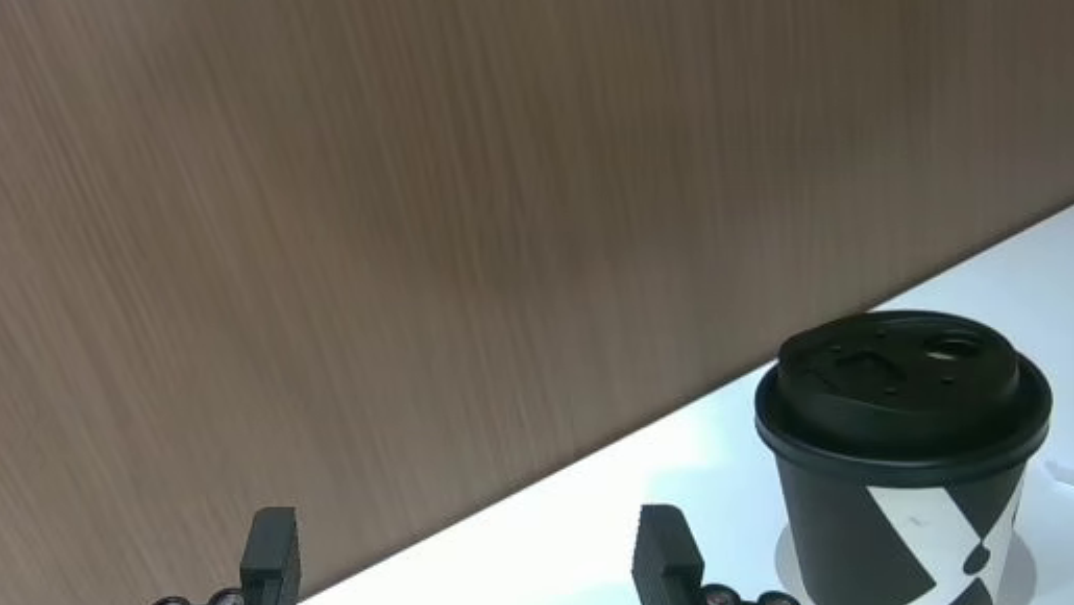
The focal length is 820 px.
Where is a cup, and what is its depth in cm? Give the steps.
Location: (910, 489)
Edge pixels: (759, 434), (1014, 513)
Apparent size = √((1014 − 759)² + (513 − 434)²) = 267 px
True size ≈ 8.3 cm
Depth = focal length × true size ÷ apparent size = 820 × 8.3 ÷ 267 = 25.5 cm
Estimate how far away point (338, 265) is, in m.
0.378
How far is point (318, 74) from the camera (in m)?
0.348
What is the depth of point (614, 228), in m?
0.436
